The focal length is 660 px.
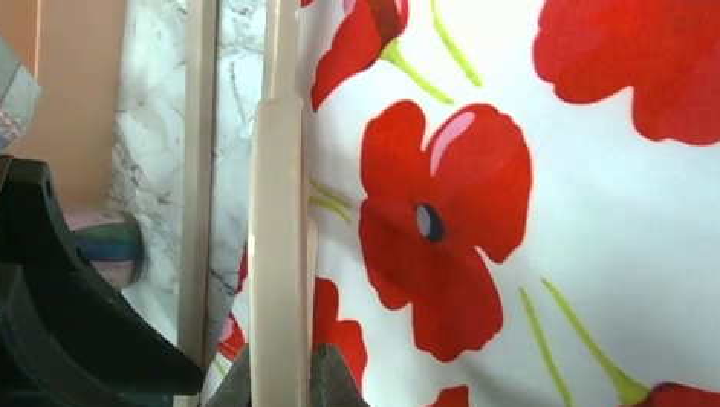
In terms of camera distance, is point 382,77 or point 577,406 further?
point 382,77

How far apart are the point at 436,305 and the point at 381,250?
2.5 cm

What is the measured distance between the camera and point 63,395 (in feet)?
0.644

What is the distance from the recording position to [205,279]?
0.294 meters

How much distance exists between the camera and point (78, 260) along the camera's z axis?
24.9 centimetres

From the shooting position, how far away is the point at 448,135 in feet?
0.543

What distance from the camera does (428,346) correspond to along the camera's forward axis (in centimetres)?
17.2

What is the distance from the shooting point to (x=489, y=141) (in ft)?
0.514

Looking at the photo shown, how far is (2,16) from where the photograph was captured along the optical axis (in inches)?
13.04

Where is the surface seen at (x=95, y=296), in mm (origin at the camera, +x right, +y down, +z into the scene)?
(-104, 36, 252)

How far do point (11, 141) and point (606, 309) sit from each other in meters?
0.146

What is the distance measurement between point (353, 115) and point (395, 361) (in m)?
0.070

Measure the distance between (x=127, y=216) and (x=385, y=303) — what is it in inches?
8.25

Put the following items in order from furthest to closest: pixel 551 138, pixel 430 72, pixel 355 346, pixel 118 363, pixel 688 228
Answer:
1. pixel 118 363
2. pixel 355 346
3. pixel 430 72
4. pixel 551 138
5. pixel 688 228

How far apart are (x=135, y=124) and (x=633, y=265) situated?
0.274 meters

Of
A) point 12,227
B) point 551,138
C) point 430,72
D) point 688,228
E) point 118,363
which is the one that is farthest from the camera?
point 118,363

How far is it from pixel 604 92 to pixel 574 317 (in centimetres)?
4.6

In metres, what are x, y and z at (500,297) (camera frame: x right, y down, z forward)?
(0.032, 0.022, 0.153)

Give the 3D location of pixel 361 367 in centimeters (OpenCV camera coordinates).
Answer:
(0.0, 4.9, 19.4)

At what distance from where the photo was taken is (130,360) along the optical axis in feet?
0.885

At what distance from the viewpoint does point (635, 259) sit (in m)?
0.130

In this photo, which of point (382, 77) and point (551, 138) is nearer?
point (551, 138)

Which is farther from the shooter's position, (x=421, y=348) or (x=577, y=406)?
(x=421, y=348)
